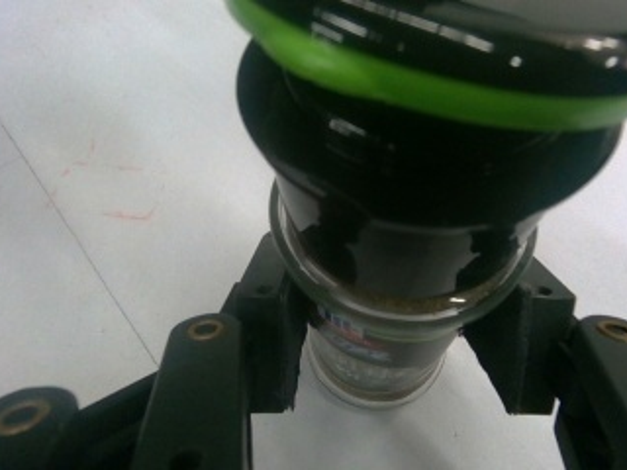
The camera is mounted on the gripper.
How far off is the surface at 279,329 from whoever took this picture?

6.9cm

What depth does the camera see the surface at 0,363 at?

13.8cm

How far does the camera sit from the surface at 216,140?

18.2cm

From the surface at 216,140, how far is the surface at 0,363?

10.6cm

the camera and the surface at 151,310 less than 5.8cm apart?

no

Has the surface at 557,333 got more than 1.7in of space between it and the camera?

yes

